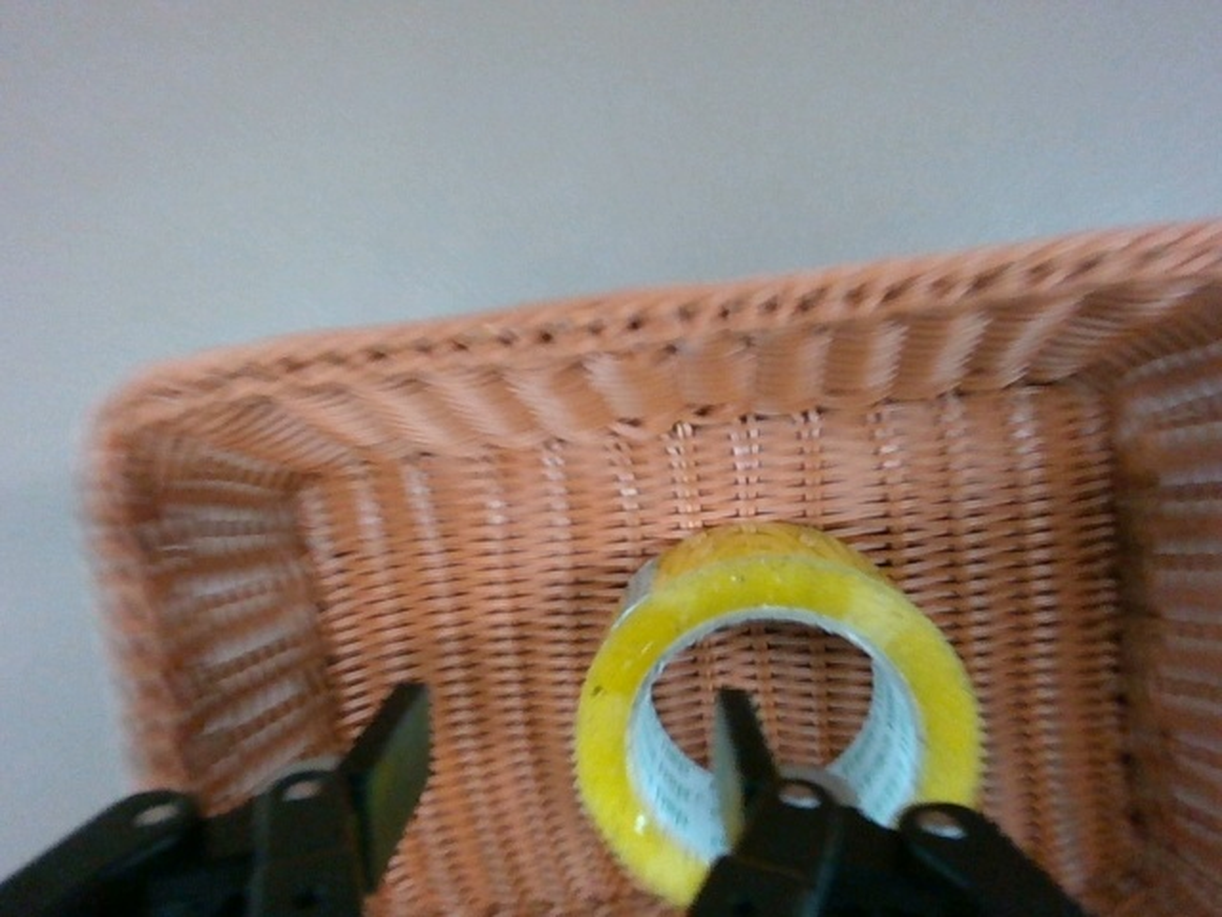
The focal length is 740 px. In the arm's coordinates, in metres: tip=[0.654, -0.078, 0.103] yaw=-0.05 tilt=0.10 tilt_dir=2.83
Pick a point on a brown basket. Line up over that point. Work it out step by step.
Brown basket: at (337, 516)
Spot straight below the gripper: (596, 673)
Gap right in the image ≈ -0.100 m
Gap up in the image ≈ 0.039 m
Image right, in the arm's axes = (cos(yaw), sin(yaw)) = (cos(-0.05), sin(-0.05)) = (0.999, -0.050)
Image up, in the arm's axes = (-sin(yaw), cos(yaw)) = (0.050, 0.999)
Move = gap right × image right + gap up × image up = -0.100 × (0.999, -0.050) + 0.039 × (0.050, 0.999) = (-0.098, 0.044) m
Target = tip + move = (0.654, -0.078) + (-0.098, 0.044) = (0.556, -0.034) m
Length of the move = √((-0.098)² + 0.044²) = 0.107 m
Lined up already (within 0.02 m)? 0.107 ≥ 0.02, so no
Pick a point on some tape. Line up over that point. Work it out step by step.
Tape: at (770, 572)
Spot straight below the gripper: (596, 673)
Gap right in the image ≈ 0.049 m
Gap up in the image ≈ 0.029 m
Image right, in the arm's axes = (cos(yaw), sin(yaw)) = (cos(-0.05), sin(-0.05)) = (0.999, -0.050)
Image up, in the arm's axes = (-sin(yaw), cos(yaw)) = (0.050, 0.999)
Move = gap right × image right + gap up × image up = 0.049 × (0.999, -0.050) + 0.029 × (0.050, 0.999) = (0.050, 0.027) m
Target = tip + move = (0.654, -0.078) + (0.050, 0.027) = (0.704, -0.051) m
Length of the move = √(0.050² + 0.027²) = 0.057 m
Lined up already (within 0.02 m)? 0.057 ≥ 0.02, so no
